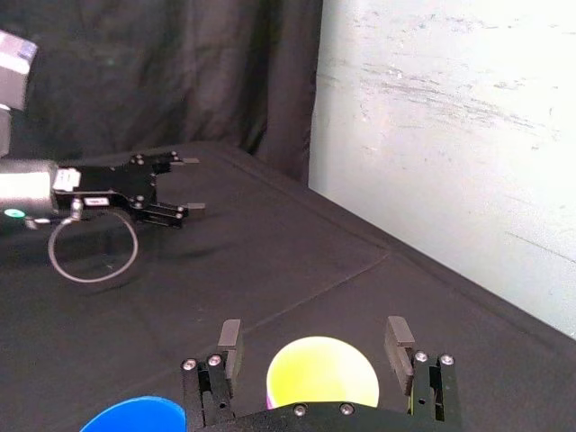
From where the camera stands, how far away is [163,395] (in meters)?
0.29

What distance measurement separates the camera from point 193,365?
0.15 metres

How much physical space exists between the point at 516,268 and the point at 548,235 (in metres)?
0.09

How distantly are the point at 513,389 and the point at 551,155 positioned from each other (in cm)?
41.9

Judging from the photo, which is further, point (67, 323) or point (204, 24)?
point (204, 24)

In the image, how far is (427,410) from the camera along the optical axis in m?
0.14

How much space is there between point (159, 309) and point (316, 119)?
2.543 ft

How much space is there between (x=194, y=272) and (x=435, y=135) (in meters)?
0.55

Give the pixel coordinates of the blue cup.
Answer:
(135, 418)

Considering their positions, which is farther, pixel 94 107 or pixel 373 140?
pixel 373 140

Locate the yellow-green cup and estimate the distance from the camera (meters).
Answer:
[322, 370], 0.225 meters

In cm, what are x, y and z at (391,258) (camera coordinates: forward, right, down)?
(47.1, 13.3, 4.9)

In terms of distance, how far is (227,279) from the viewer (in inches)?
16.65

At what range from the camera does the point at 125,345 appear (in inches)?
13.04

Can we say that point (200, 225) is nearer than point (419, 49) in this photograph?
Yes

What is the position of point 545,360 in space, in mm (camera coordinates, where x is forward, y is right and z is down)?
(337, 244, 133)

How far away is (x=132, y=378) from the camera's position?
302 mm

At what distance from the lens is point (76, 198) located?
35.9 centimetres

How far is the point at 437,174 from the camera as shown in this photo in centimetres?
73.6
